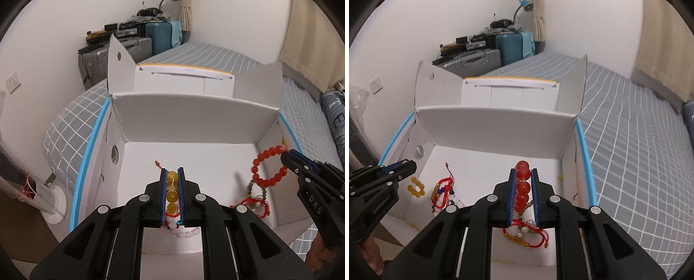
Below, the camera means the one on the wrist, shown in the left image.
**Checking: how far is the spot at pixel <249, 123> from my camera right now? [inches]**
Estimated at 9.4 inches.

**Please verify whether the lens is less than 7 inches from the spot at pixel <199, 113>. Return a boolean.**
false

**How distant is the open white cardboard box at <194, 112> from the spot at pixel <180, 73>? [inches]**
Somewhere around 9.2 inches.

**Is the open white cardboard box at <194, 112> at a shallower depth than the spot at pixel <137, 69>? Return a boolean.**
true

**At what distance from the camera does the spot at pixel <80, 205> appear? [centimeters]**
It's roughly 9.5 centimeters from the lens.

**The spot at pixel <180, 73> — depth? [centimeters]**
Estimated at 38.1 centimeters.

